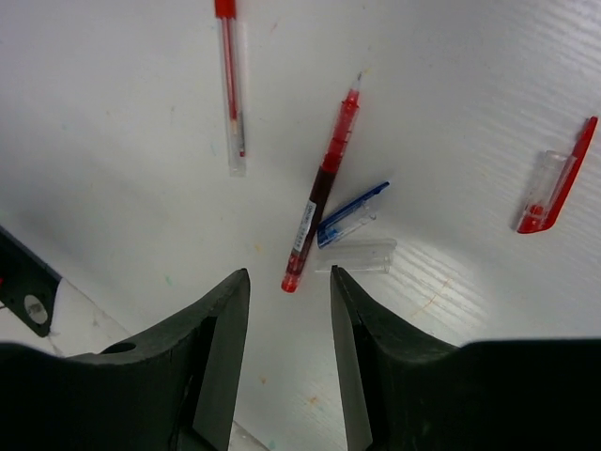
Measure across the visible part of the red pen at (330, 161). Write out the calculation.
Real size ≈ 12.2 cm
Opposite edges: (285, 290), (361, 76)
Size in pixels = √((361 − 285)² + (290 − 76)²) = 227 px
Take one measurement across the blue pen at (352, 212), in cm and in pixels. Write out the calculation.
Real size ≈ 1.4 cm
Opposite edges: (347, 203), (360, 226)
Size in pixels = √((360 − 347)² + (226 − 203)²) = 26 px
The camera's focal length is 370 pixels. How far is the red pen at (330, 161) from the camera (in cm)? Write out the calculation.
Distance = focal length × real size / size in pixels = 370 × 12.2 / 227 = 19.9 cm
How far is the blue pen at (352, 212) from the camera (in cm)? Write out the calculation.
Distance = focal length × real size / size in pixels = 370 × 1.4 / 26 = 19.9 cm
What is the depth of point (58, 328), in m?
0.352
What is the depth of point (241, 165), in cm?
21.4
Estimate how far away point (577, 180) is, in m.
0.149
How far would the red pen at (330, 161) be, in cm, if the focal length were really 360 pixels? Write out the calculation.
Distance = focal length × real size / size in pixels = 360 × 12.2 / 227 = 19.3 cm
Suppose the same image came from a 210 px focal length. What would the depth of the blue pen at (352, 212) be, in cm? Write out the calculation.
Distance = focal length × real size / size in pixels = 210 × 1.4 / 26 = 11.3 cm
